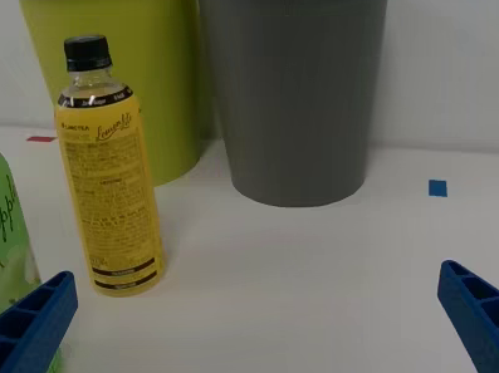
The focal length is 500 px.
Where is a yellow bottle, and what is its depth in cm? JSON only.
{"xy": [99, 129], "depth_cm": 34.6}
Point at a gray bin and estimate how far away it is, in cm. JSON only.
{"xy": [294, 77], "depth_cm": 45.2}
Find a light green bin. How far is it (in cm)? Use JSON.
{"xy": [152, 34], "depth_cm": 50.5}
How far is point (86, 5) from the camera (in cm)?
47.8
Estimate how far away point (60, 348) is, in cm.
35.1
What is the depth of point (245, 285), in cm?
40.6
